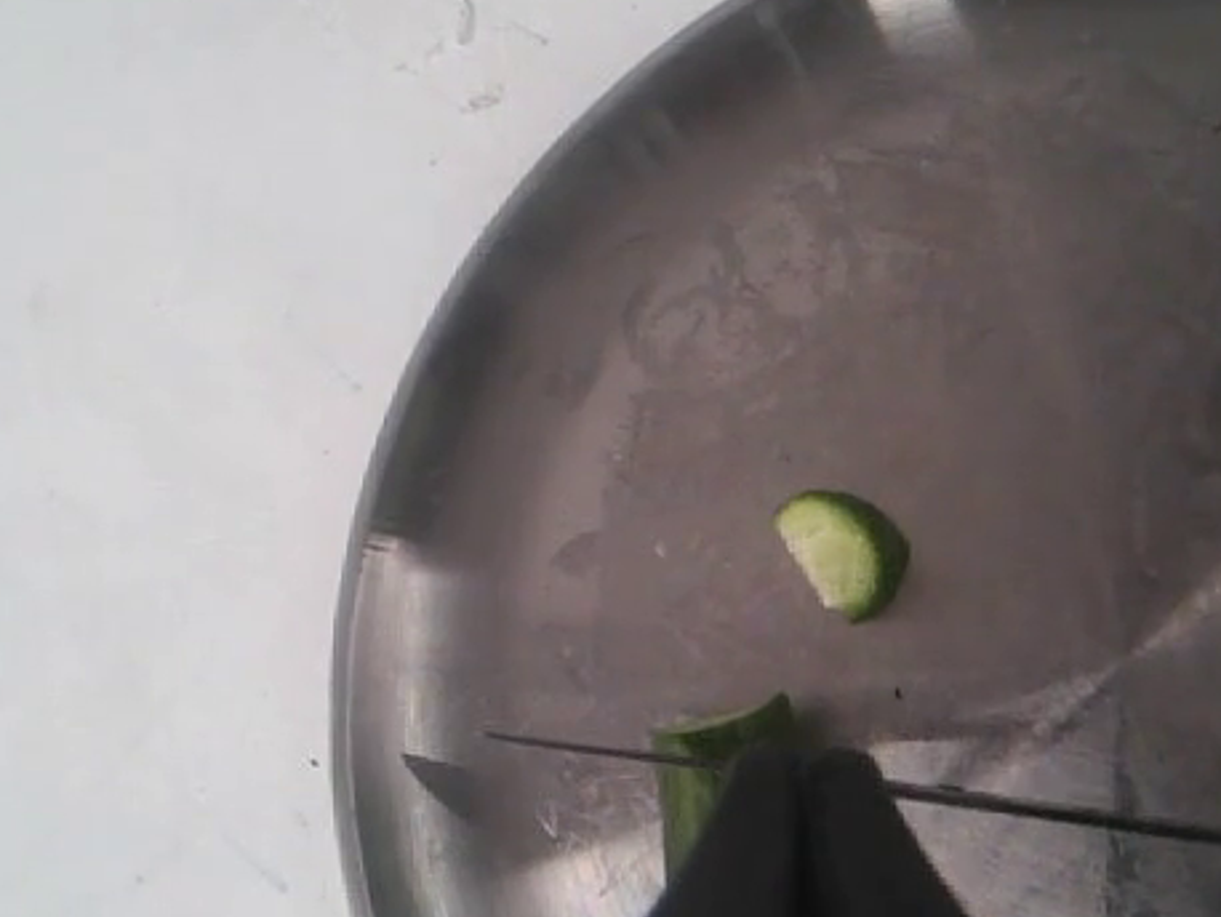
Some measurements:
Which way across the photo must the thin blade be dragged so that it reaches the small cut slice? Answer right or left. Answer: left
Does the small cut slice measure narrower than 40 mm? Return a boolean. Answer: true
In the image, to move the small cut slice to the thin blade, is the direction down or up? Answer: down
